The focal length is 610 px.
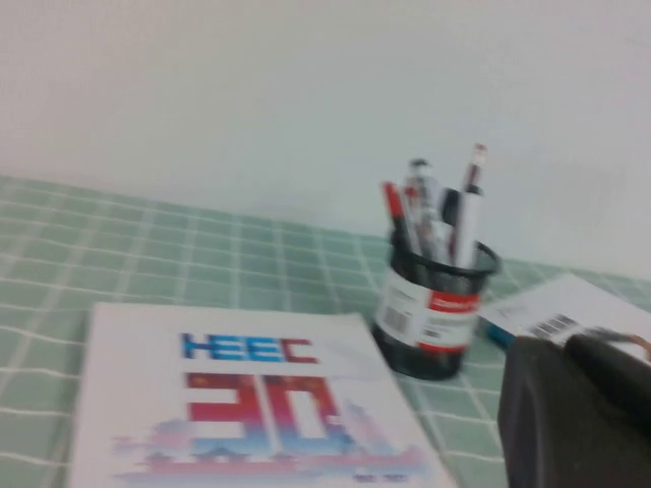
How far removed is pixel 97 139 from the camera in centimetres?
70.6

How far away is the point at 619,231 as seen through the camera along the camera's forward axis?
2.625 feet

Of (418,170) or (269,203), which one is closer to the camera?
(418,170)

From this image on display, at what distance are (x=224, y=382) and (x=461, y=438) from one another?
0.568ft

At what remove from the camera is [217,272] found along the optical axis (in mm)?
610

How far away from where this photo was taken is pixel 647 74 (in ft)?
2.340

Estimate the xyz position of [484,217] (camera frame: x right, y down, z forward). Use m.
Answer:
(0.209, -0.044, 0.779)

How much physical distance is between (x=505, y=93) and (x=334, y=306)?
33.1 centimetres

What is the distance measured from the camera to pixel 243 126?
0.709 metres

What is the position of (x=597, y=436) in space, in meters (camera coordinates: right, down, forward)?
(0.032, 0.021, 0.072)

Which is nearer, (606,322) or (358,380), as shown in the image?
(358,380)

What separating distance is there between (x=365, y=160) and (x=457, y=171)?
11.4 centimetres

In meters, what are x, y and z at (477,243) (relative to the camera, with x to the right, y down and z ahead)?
(0.134, -0.007, 0.524)

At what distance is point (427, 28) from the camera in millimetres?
674

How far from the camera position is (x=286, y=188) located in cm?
74.6

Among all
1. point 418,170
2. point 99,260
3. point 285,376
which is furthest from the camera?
point 99,260

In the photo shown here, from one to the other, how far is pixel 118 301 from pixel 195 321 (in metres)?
0.085

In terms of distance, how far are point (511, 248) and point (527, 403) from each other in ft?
2.409

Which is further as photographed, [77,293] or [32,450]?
[77,293]

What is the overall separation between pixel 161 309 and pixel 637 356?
1.408 feet

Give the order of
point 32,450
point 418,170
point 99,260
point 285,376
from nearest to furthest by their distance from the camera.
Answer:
point 32,450 → point 285,376 → point 418,170 → point 99,260

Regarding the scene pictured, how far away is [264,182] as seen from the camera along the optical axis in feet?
2.430

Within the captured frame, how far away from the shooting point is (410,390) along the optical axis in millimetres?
486
